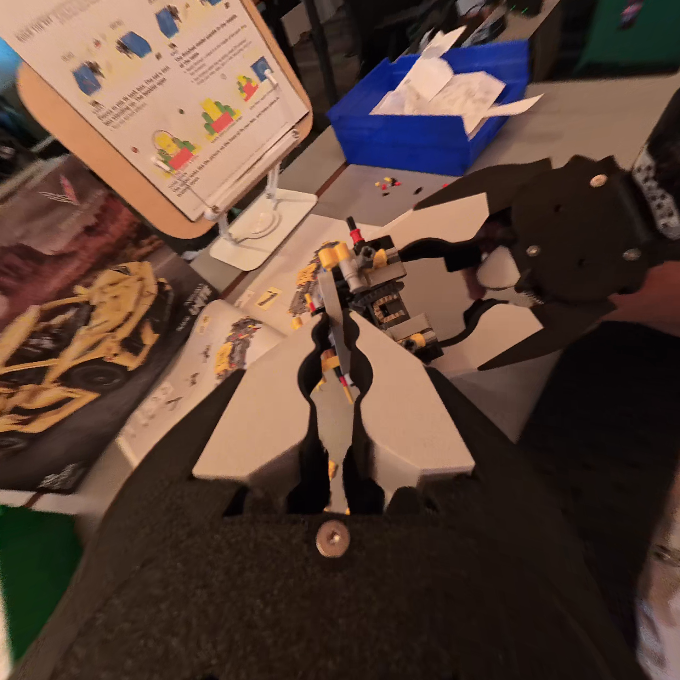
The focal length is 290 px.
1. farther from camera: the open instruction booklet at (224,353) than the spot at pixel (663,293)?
Yes
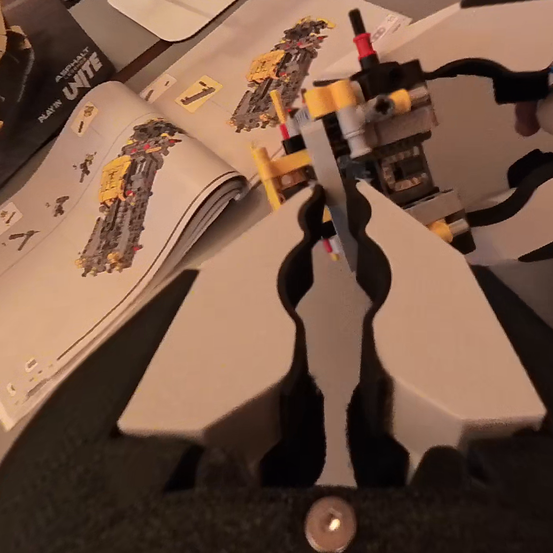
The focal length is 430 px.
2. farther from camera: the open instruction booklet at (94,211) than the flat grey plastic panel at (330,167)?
Yes
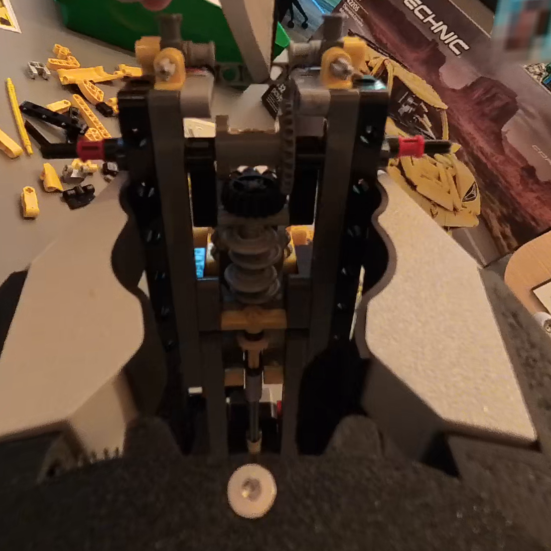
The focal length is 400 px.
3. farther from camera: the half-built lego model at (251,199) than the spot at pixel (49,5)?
No
